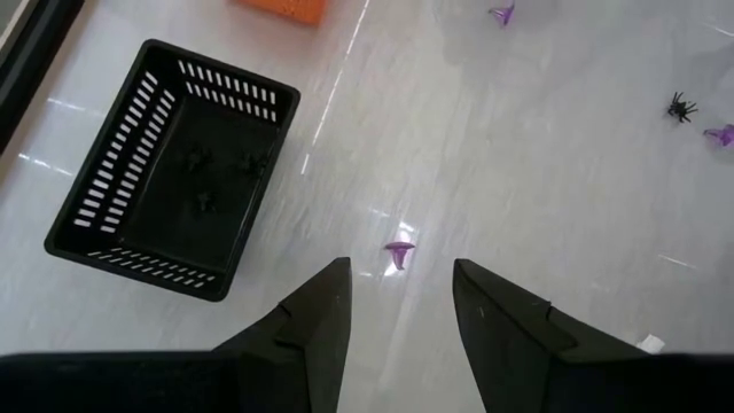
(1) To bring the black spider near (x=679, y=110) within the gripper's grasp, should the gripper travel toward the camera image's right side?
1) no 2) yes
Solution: 2
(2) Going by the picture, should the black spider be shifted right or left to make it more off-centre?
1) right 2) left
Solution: 1
